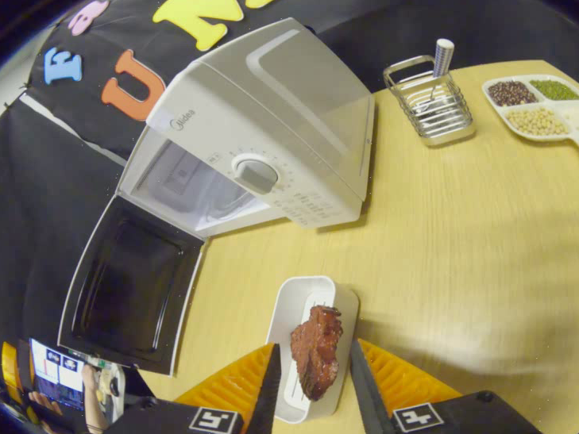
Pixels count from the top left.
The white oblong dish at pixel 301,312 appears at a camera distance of 0.246m.
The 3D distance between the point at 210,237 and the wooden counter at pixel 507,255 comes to 0.558m.
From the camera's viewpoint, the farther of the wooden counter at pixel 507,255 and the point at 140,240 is the point at 140,240.
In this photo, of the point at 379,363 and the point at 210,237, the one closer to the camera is the point at 379,363.
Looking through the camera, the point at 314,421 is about 0.171m away.
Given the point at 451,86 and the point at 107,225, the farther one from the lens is the point at 107,225.
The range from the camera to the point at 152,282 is 0.453m.
